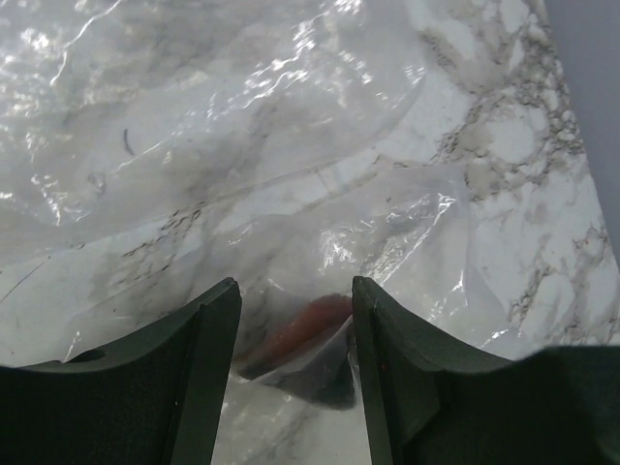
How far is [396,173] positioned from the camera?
0.243 meters

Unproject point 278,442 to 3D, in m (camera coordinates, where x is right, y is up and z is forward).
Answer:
(-0.017, -0.099, 0.183)

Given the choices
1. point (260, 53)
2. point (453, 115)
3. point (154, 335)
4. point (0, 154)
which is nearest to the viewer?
point (154, 335)

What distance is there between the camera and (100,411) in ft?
0.173

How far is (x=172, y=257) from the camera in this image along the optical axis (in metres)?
0.161

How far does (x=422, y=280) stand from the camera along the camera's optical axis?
9.86 inches

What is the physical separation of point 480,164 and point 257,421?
24.7 cm

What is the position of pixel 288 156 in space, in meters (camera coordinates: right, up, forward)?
(-0.013, 0.042, 0.198)

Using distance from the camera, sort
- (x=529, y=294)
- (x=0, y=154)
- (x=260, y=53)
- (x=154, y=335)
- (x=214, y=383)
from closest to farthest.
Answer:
1. (x=154, y=335)
2. (x=214, y=383)
3. (x=0, y=154)
4. (x=260, y=53)
5. (x=529, y=294)

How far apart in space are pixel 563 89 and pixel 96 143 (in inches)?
17.67

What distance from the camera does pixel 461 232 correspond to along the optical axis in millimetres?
279

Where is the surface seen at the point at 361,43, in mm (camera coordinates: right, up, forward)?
(30, 120, 234)

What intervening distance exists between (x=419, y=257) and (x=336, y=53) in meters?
0.136

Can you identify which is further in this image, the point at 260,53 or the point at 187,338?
the point at 260,53

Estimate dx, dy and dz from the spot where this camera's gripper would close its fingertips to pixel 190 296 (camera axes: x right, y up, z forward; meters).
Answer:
(-0.046, -0.007, 0.015)

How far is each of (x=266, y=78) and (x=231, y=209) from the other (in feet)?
0.234

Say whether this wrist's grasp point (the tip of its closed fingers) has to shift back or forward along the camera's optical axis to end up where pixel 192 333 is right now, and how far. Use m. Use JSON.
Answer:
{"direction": "back", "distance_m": 0.058}

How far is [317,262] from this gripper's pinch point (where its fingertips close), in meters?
0.055

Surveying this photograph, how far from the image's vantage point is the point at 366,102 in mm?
233

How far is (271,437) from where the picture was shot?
0.181 meters

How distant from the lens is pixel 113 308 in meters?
0.147

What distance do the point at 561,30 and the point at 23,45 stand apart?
19.00 inches

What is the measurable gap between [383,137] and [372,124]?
0.011 metres

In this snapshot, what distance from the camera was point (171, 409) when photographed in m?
0.076

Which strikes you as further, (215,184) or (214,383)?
(215,184)

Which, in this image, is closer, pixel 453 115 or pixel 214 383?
pixel 214 383

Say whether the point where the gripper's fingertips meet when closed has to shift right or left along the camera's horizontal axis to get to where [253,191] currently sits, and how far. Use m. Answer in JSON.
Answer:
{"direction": "left", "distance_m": 0.022}
